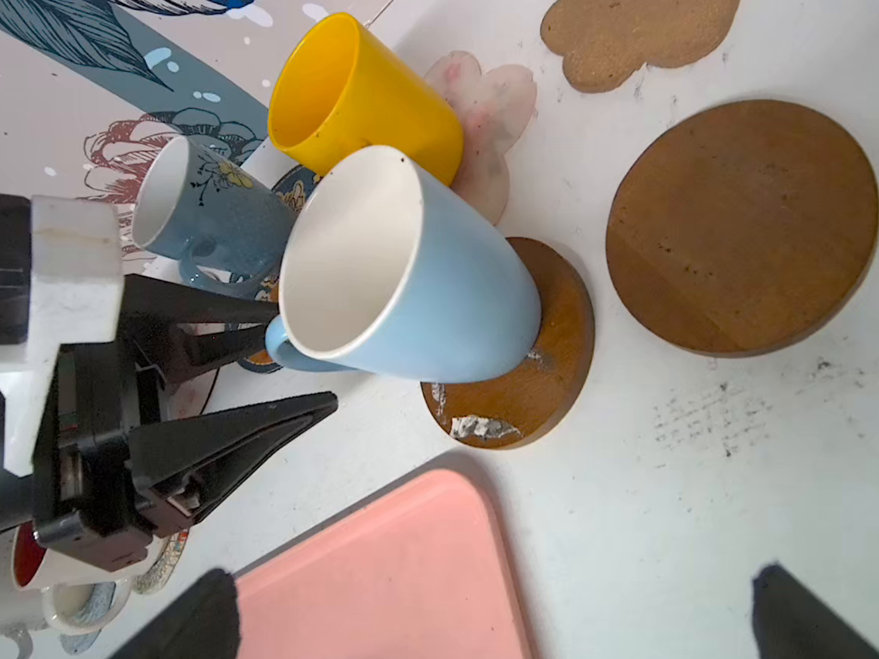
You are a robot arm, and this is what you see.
Operator: left or right: gripper position relative to the brown disc coaster at x=740, y=234 in the image?
Robot: Left
Operator: If the brown disc coaster at x=740, y=234 were picked up and set down at the yellow cup, which way would it have moved across the image: left or right?
Robot: Left
Operator: Moving the brown disc coaster at x=740, y=234 toward the yellow cup: up or down, as seen in the picture?
Robot: Up
